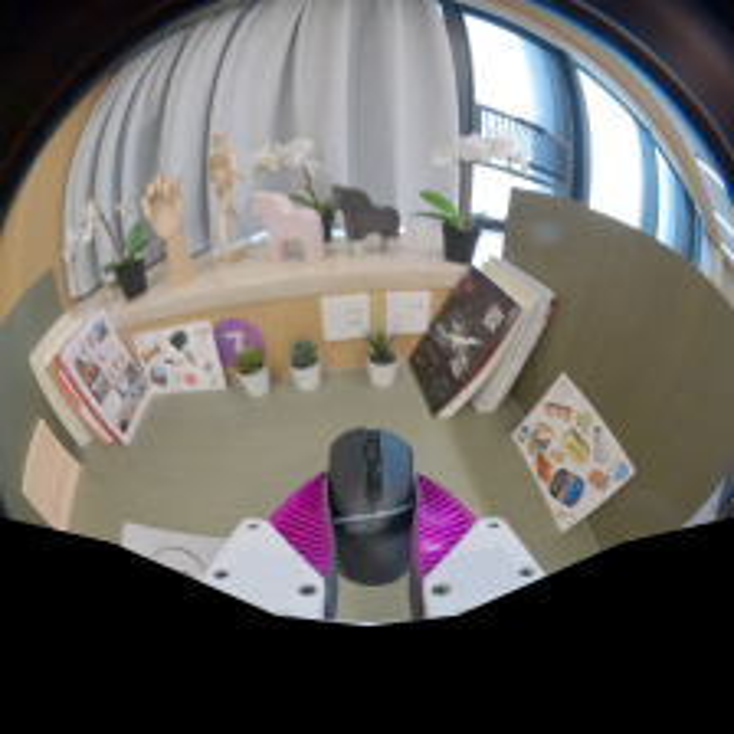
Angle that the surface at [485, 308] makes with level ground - 65°
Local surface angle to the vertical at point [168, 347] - 10°
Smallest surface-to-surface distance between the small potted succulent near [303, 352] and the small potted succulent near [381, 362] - 0.089 m
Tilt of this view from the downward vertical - 52°
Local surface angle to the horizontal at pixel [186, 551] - 0°
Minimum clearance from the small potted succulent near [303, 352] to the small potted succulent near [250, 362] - 0.053 m
